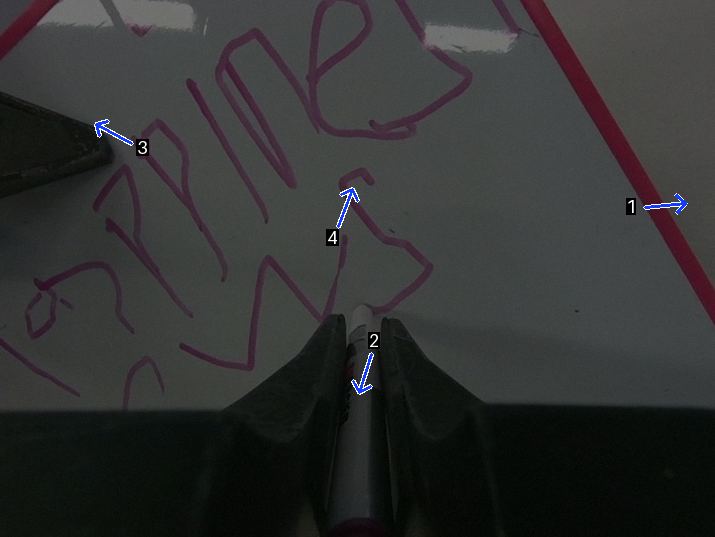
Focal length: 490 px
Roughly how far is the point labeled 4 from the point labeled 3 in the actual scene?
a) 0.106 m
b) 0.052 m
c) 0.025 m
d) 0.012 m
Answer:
a
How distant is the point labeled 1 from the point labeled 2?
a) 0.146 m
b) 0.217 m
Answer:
b
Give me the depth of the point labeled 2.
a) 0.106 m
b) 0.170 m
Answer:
a
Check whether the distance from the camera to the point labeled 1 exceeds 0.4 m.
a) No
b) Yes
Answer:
a
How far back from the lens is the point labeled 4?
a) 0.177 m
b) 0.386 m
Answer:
a
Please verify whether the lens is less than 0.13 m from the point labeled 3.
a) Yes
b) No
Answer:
b
